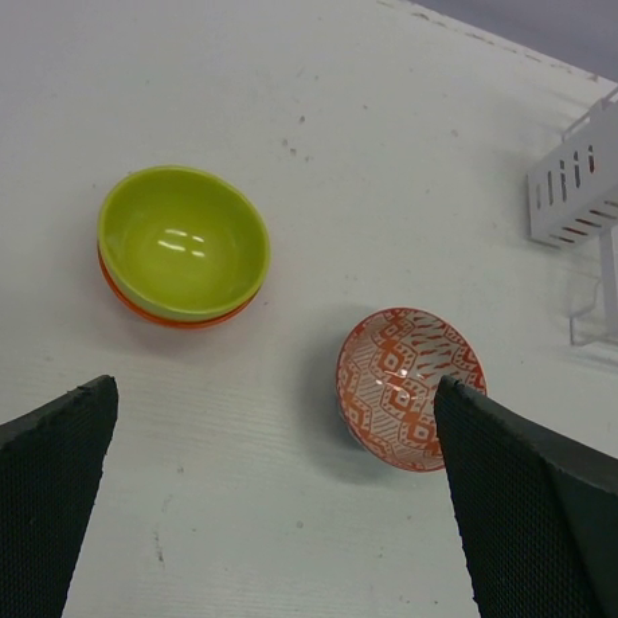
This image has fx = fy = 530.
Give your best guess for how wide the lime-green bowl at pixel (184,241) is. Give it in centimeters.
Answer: 11.0
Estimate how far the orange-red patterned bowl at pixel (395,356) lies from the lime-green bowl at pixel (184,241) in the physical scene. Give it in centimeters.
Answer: 18.4
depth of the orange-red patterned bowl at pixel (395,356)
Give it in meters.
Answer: 0.415
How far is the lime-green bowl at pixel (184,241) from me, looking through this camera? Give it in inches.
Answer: 14.9
